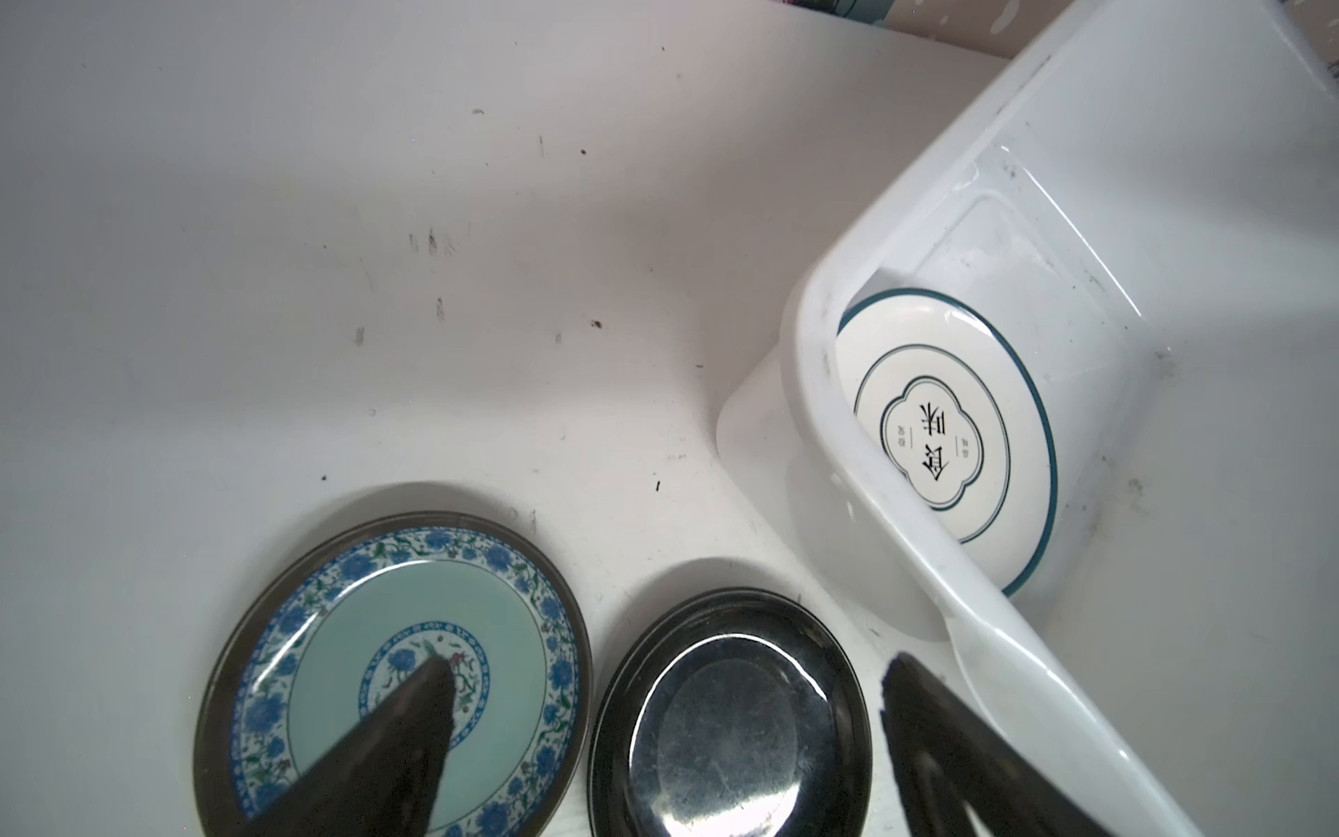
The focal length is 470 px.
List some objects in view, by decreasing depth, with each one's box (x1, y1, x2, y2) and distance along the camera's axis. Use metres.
1. white plate: [837, 289, 1057, 594], 0.311 m
2. black round plate: [589, 588, 872, 837], 0.247 m
3. blue floral plate: [196, 513, 591, 837], 0.209 m

